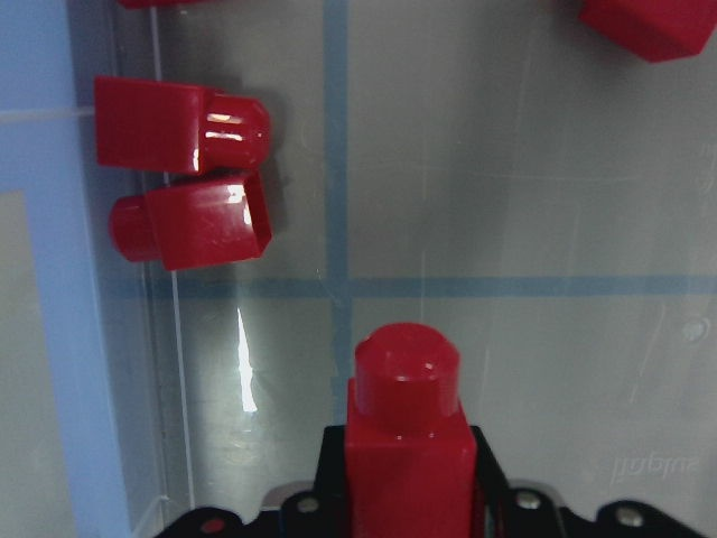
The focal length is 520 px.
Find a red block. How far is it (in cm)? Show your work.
Position in the image: (411, 448)
Endpoints: (346, 430), (469, 430)
Apparent size = 469 - 346 = 123 px
Real size ~ 3.0 cm
Distance = focal length * real size / apparent size = 520 * 3.0 / 123 = 12.7 cm
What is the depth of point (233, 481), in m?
0.268
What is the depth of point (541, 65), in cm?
21.6
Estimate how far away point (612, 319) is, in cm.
25.2
